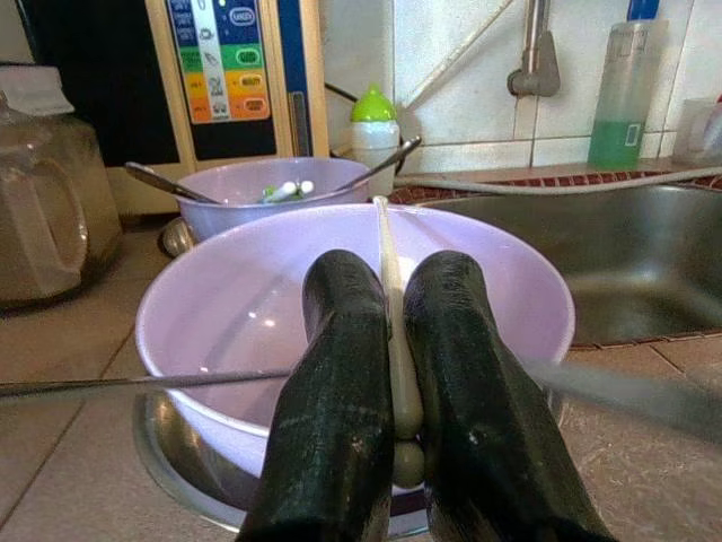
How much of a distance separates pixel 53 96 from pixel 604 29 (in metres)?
0.597

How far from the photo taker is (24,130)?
263 mm

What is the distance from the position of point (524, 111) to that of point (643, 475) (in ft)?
1.701

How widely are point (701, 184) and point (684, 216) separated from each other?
0.039m

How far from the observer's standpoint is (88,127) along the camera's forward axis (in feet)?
1.059

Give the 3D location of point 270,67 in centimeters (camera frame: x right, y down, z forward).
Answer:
(-7.8, -16.8, 37.5)

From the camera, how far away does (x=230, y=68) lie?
0.370 metres

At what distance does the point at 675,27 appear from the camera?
0.573m

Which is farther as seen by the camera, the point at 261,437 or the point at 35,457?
the point at 35,457

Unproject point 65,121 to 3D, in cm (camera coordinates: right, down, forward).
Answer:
(-19.3, -9.7, 29.3)

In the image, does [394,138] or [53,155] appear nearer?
[53,155]

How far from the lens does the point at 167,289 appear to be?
18.1 cm

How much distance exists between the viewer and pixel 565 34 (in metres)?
0.558

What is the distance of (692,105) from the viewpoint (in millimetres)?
571

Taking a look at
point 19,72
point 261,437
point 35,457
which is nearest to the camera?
point 261,437

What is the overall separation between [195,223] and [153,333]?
144mm

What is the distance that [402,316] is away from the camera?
0.316 ft

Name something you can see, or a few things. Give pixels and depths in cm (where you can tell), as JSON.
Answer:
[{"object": "steel dish", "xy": [182, 451], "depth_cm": 16.7}, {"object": "tiled worktop", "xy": [67, 363], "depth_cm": 24.6}, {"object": "steel sink", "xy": [632, 259], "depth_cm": 57.8}, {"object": "pale utensil handle", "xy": [394, 339]}]
